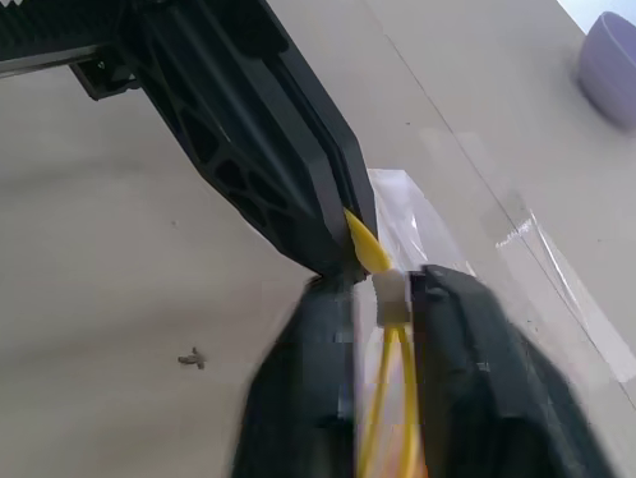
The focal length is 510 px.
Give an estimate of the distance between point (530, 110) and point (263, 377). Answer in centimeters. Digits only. 39.6
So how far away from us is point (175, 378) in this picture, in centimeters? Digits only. 15.8
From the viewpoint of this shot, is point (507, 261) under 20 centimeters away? Nope.
